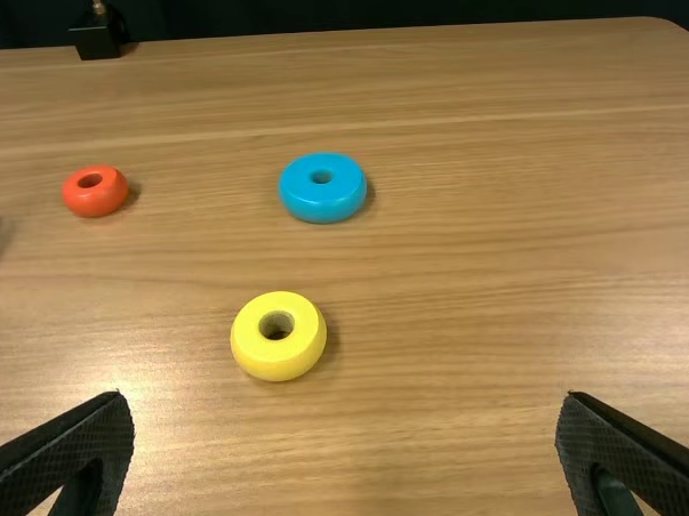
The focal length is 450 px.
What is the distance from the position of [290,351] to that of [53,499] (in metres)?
0.118

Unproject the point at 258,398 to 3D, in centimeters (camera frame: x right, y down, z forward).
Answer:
(-4.2, 7.0, 22.0)

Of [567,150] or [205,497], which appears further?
[567,150]

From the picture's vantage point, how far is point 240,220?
0.311 meters

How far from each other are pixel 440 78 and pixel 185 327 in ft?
1.184

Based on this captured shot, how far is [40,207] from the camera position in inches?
12.86

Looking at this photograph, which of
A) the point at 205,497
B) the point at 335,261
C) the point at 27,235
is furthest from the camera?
the point at 27,235

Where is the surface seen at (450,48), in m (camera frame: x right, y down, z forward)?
(0.124, -0.244, 0.511)

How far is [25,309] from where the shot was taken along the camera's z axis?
10.27 inches

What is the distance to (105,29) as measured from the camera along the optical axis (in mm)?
494

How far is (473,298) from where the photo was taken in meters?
0.261

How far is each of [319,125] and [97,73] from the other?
28.0 cm

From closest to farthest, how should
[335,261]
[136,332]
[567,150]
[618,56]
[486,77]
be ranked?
[136,332], [335,261], [567,150], [486,77], [618,56]

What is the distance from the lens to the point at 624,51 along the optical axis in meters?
0.497

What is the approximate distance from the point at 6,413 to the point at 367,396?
0.178 metres

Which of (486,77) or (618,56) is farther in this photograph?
(618,56)

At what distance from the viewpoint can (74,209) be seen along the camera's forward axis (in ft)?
1.011

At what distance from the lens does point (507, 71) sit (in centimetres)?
46.8

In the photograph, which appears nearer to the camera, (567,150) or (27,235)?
(27,235)

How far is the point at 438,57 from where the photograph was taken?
0.494 meters

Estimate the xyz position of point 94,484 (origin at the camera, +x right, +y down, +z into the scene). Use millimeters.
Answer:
(-47, 43, 83)

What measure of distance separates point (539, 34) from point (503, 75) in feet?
0.443

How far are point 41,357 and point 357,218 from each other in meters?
0.205
